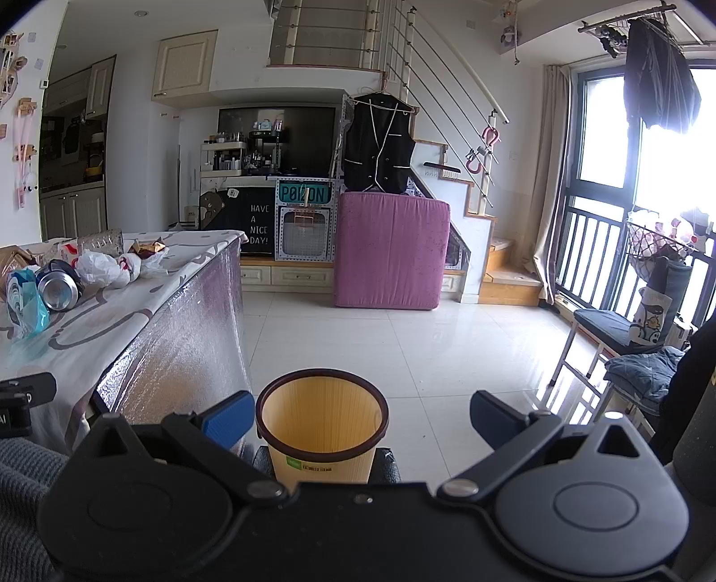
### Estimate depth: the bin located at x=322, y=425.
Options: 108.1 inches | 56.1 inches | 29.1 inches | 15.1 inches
29.1 inches

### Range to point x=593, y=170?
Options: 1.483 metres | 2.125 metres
2.125 metres

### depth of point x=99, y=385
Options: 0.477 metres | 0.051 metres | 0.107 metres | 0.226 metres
0.226 metres

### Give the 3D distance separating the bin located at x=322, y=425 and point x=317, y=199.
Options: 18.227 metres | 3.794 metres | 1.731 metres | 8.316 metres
1.731 metres

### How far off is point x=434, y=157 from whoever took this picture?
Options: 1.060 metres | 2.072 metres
2.072 metres

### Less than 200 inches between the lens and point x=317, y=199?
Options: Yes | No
Yes

